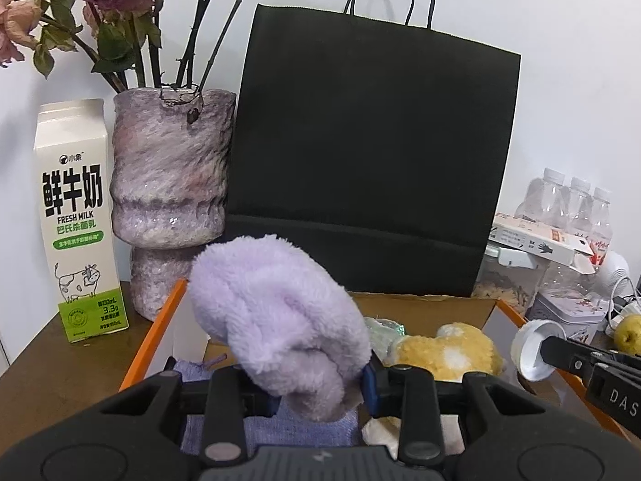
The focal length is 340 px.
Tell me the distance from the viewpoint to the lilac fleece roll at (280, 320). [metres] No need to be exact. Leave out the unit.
0.09
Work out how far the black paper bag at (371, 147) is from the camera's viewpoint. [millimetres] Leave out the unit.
279
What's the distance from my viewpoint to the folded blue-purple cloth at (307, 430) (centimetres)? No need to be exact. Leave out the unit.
22
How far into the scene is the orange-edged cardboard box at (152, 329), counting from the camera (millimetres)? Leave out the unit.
213
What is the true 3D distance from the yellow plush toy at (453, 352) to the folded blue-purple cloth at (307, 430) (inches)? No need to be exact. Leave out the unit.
4
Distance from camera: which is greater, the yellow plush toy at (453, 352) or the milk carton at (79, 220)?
milk carton
